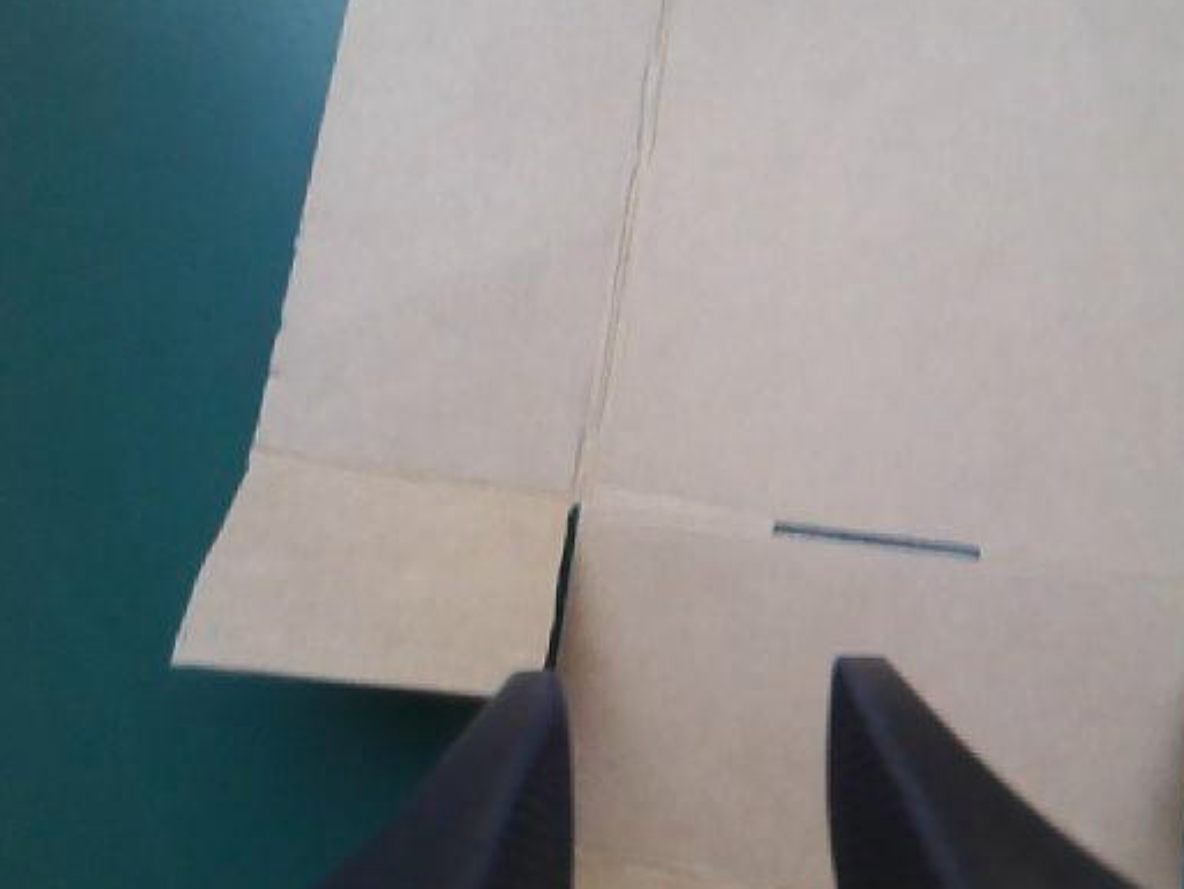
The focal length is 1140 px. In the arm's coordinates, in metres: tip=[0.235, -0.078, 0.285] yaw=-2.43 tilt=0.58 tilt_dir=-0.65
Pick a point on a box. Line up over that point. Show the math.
Box: at (926, 299)
Going straight down, the gripper lands at: (797, 706)
Error right in the image ≈ 0.044 m
Error up in the image ≈ 0.117 m
Image right, in the arm's axes = (cos(yaw), sin(yaw)) = (cos(-2.43), sin(-2.43)) = (-0.757, -0.653)
Image up, in the arm's axes = (-sin(yaw), cos(yaw)) = (0.653, -0.757)
Move = error right · image right + error up · image up = 0.044 · (-0.757, -0.653) + 0.117 · (0.653, -0.757) = (0.043, -0.117) m
Goal = tip + move = (0.235, -0.078) + (0.043, -0.117) = (0.278, -0.195) m
Distance to move = √(0.043² + (-0.117)²) = 0.125 m
Lined up before moving (within 0.02 m)? 0.125 ≥ 0.02, so no
